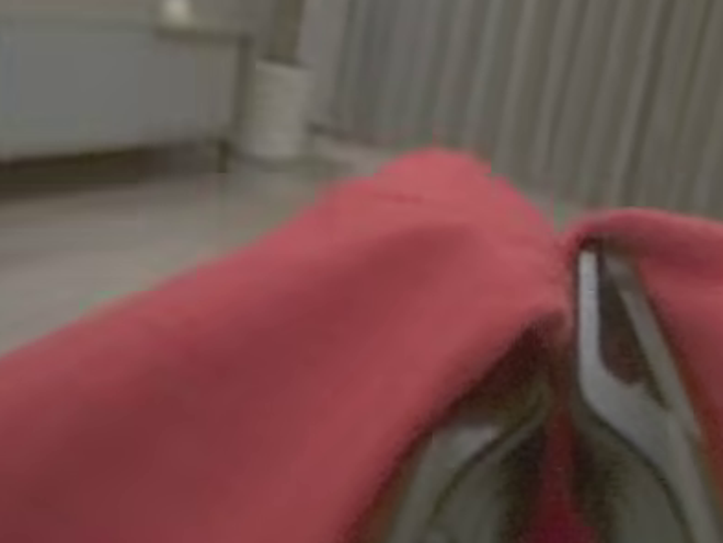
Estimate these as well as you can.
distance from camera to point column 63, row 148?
approx. 2.53 m
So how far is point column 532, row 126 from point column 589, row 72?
approx. 0.33 m
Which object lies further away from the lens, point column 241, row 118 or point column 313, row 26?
point column 313, row 26
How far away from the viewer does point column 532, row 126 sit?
approx. 3.64 m
